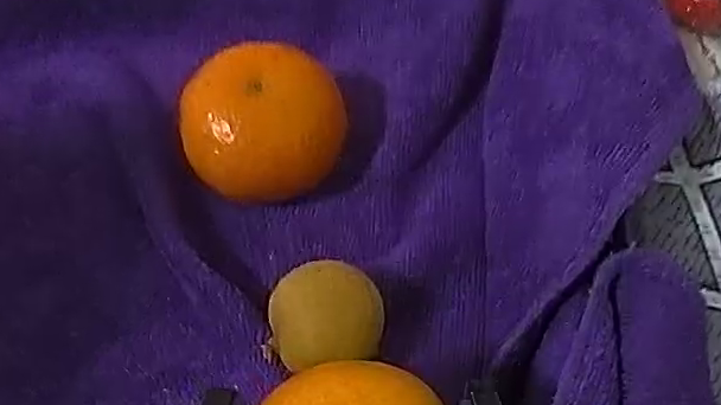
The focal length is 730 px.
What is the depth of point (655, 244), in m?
0.172
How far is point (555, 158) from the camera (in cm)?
16.1
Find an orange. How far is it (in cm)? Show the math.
Pixel: (262, 113)
Endpoints: (181, 133), (345, 110)
Apparent span = √((345 - 181)² + (133 - 110)²) = 166 px
True span ≈ 4.1 cm
Distance = focal length × true span / apparent span = 730 × 4.1 / 166 = 18.0 cm
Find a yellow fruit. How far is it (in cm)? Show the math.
Pixel: (327, 310)
Endpoints: (269, 323), (382, 303)
Apparent span = √((382 - 269)² + (323 - 303)²) = 115 px
True span ≈ 2.4 cm
Distance = focal length × true span / apparent span = 730 × 2.4 / 115 = 15.2 cm
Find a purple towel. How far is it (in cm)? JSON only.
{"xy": [38, 295], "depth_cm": 17.9}
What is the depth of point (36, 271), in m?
0.183
